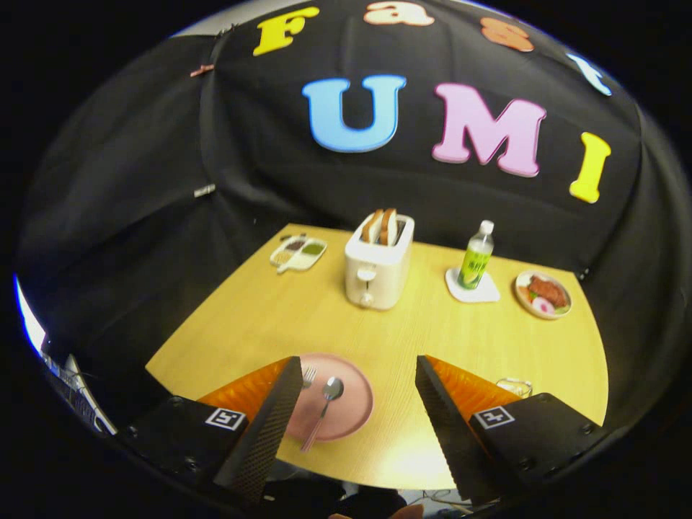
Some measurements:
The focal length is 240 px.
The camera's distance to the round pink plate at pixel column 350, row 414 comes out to 12.4 inches.
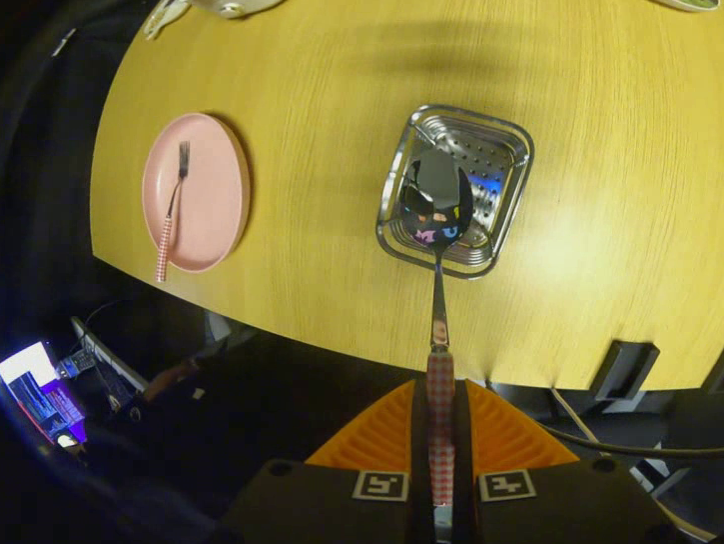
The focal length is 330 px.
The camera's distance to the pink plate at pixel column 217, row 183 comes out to 13.6 inches.
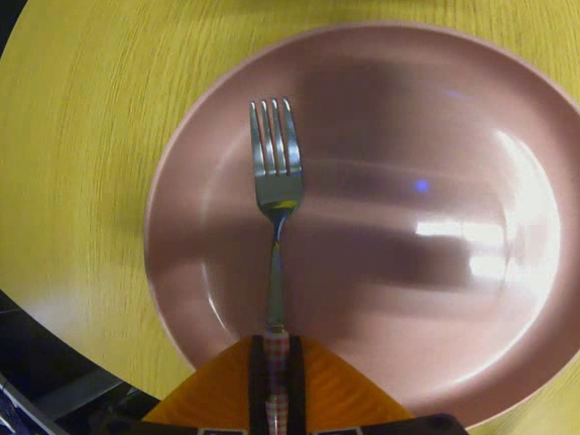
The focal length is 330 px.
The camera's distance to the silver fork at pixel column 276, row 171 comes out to 5.6 inches.
